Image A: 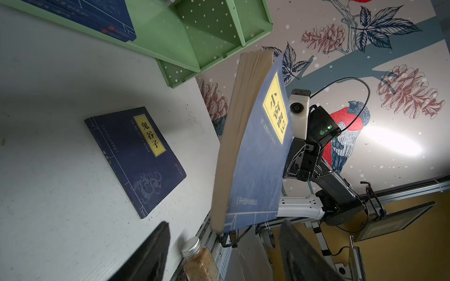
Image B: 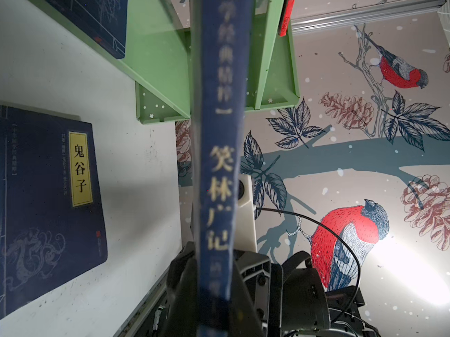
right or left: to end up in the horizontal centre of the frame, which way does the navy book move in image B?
right
